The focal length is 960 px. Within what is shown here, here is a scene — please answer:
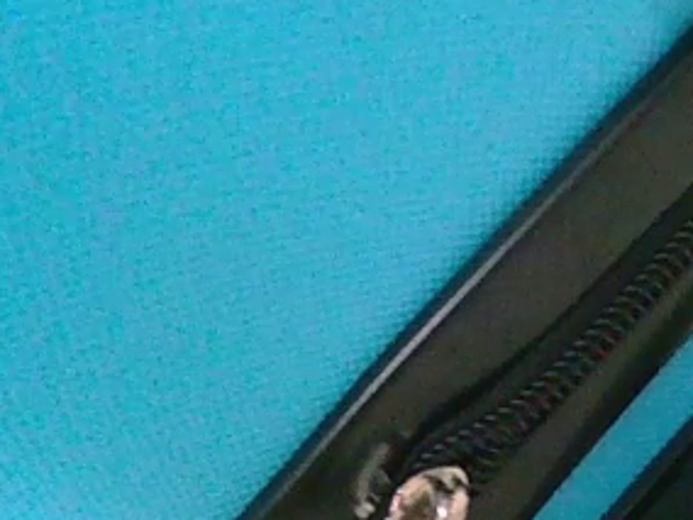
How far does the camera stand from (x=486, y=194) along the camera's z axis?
99 millimetres

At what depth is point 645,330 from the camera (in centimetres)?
10.6

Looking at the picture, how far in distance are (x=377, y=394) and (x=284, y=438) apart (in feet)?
0.03

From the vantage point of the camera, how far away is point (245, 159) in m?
0.09

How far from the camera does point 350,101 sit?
9.2cm

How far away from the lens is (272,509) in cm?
9.6

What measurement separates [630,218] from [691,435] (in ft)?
0.12

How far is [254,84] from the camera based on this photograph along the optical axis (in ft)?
0.29

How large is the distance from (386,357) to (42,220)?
36 mm

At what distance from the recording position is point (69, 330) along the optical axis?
0.09m

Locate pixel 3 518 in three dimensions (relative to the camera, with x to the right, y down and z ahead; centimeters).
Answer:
(-3.1, 2.3, 8.9)

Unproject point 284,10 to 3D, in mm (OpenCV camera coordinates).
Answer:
(-5, -22, 87)

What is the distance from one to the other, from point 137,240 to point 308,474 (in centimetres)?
2.9

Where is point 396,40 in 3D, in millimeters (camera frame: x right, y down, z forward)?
(5, -20, 92)

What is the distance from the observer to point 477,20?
0.09m

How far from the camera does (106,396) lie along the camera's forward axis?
0.292 feet

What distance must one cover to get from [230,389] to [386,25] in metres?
0.04

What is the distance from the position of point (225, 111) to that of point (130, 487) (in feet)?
0.12
